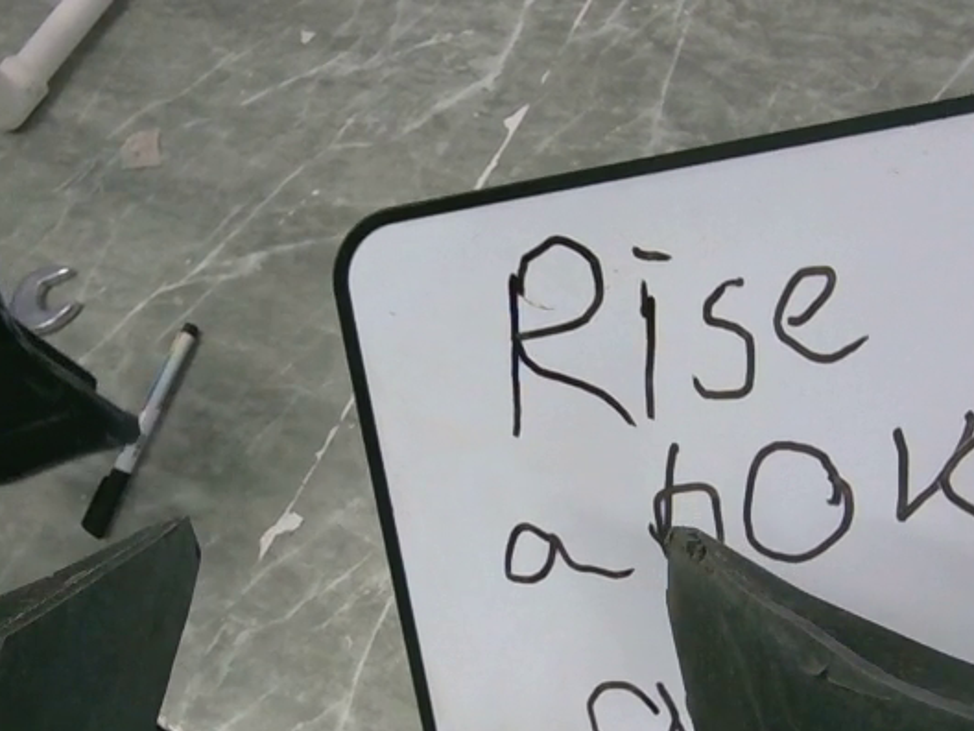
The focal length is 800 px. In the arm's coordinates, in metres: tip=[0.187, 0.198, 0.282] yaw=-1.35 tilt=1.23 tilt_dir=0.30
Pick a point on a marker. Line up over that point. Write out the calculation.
Marker: pixel (111, 488)
Going straight down, the gripper lands at: (545, 642)
Offset right in the image ≈ -0.264 m
Offset up in the image ≈ 0.102 m
Image right, in the arm's axes = (cos(yaw), sin(yaw)) = (cos(-1.35), sin(-1.35)) = (0.219, -0.976)
Image up, in the arm's axes = (-sin(yaw), cos(yaw)) = (0.976, 0.219)
Move = offset right · image right + offset up · image up = -0.264 · (0.219, -0.976) + 0.102 · (0.976, 0.219) = (0.042, 0.280) m
New position = tip + move = (0.187, 0.198) + (0.042, 0.280) = (0.229, 0.478) m
Length of the move = √(0.042² + 0.280²) = 0.283 m
Lined up to begin with (within 0.02 m)? 0.283 ≥ 0.02, so no
